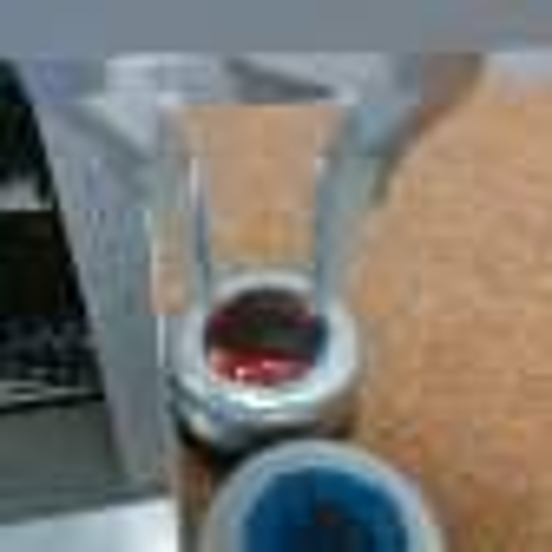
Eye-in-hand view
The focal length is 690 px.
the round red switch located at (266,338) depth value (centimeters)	23
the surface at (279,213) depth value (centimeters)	34
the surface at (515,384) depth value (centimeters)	27
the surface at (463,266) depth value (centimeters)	32
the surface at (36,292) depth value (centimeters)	151
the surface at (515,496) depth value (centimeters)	24
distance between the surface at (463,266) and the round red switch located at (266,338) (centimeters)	13
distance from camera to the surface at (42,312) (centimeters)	154
